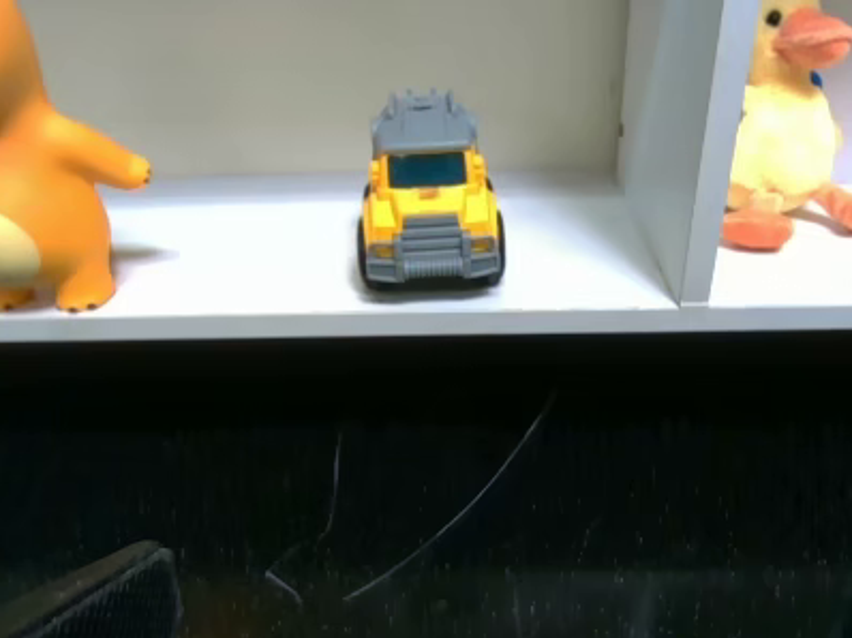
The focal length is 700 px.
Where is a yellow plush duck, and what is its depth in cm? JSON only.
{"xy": [803, 39], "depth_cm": 31.7}
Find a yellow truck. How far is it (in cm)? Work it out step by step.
Location: (433, 238)
Edge pixels: (367, 190), (491, 187)
Span in pixels = √((491 − 367)² + (190 − 187)²) = 124 px
Actual span ≈ 5.1 cm
Distance = focal length × actual span / span in pixels = 700 × 5.1 / 124 = 28.8 cm
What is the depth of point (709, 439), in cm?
37.0
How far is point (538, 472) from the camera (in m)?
0.35
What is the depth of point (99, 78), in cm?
42.9
